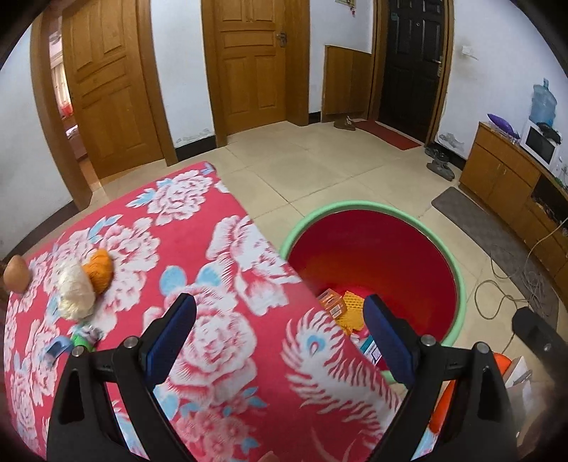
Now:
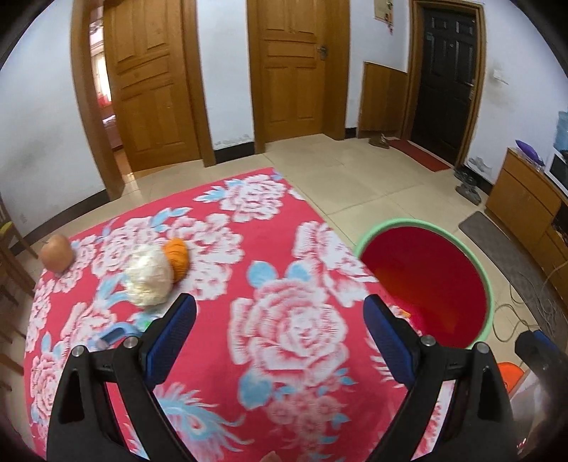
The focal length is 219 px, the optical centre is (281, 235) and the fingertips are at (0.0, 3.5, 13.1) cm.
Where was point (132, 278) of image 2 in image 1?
[59, 294]
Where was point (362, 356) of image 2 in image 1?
[275, 374]
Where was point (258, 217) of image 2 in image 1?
[178, 217]
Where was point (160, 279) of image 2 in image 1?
[79, 293]
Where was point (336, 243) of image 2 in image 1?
[256, 238]
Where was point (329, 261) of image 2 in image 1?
[243, 261]
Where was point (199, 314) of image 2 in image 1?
[116, 325]
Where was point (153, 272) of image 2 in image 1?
[71, 287]
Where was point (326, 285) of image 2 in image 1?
[236, 290]
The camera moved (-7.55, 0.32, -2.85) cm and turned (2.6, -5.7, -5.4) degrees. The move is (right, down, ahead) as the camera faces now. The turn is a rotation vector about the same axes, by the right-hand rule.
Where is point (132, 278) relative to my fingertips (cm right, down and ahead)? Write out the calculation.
Match in image 1: (59, 294)
Lens distortion: too large to triangulate
Depth by eye: about 18.3 cm
Right of the camera: about -15.3 cm
Down from the camera: about 4.5 cm
From the fingertips = (right, down, depth) - fingertips = (-15.3, 4.5, 18.3) - (0.0, 3.5, 13.1) = (-15.3, 1.0, 5.2) cm
Between the fingers? no
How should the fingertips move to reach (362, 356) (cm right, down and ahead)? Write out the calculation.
Match in image 1: (275, 374)
Lens distortion: too large to triangulate
Depth by eye: about 16.9 cm
Right of the camera: about 7.4 cm
Down from the camera: about 11.1 cm
From the fingertips = (right, down, depth) - fingertips = (7.4, 11.1, 16.9) - (0.0, 3.5, 13.1) = (7.4, 7.6, 3.8) cm
Between the fingers? no
